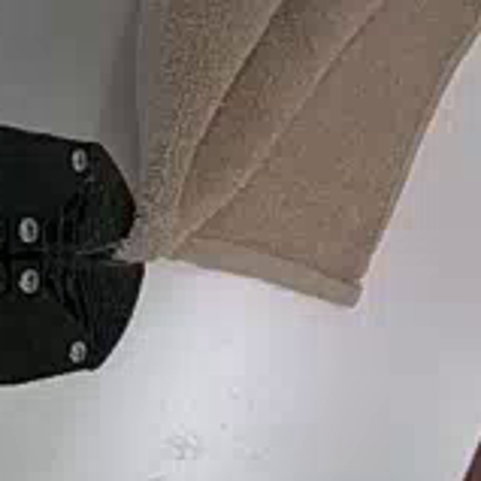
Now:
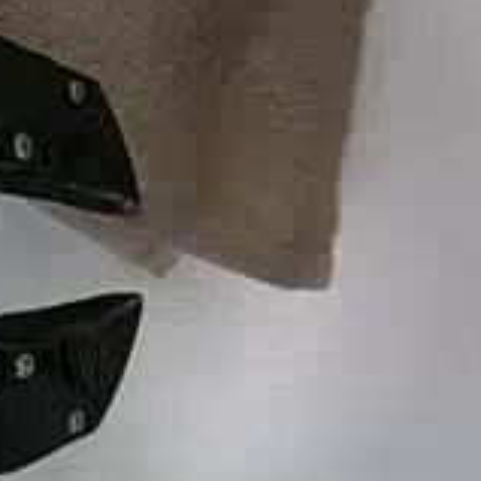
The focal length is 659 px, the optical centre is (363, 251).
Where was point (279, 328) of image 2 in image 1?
[349, 323]
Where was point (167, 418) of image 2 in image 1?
[292, 397]
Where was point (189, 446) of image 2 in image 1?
[304, 413]
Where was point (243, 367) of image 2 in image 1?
[331, 354]
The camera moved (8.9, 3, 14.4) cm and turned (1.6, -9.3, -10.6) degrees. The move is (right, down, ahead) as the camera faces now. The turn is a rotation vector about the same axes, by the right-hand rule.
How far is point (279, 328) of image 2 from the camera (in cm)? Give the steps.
In image 1: (349, 323)
Lens distortion: small
Without the rotation = (349, 323) rotated by (-1.6, 9.3, 10.6) degrees = (441, 348)
Shift in x = 441 - 279 = 162 px
Pixels from centre = 441 - 363 = 78 px
Depth = (focal length · move right - pixels from centre · move ahead) / shift = (659 · 8.9 - 78 · 14.4) / 162 = (5865.1 - 1123.2) / 162 = 4741.9 / 162 = 29.3 cm
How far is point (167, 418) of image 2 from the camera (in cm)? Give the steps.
In image 1: (292, 397)
Lens distortion: small
Without the rotation = (292, 397) rotated by (-1.6, 9.3, 10.6) degrees = (371, 409)
Shift in x = 371 - 167 = 204 px
Pixels from centre = 371 - 363 = 8 px
Depth = (focal length · move right - pixels from centre · move ahead) / shift = (659 · 8.9 - 8 · 14.4) / 204 = (5865.1 - 115.2) / 204 = 5749.9 / 204 = 28.2 cm
